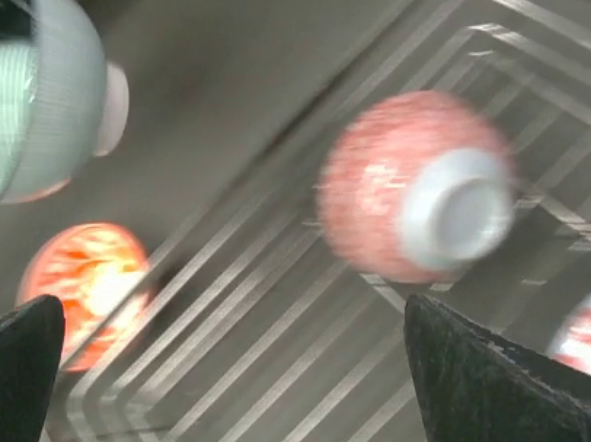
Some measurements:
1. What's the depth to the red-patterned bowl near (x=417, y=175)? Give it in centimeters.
29 cm or so.
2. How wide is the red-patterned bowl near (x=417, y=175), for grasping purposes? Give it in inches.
About 4 in.
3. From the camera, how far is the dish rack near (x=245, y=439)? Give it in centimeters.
Roughly 40 cm from the viewpoint.
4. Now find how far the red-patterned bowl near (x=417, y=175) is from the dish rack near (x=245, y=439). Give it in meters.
0.23 m
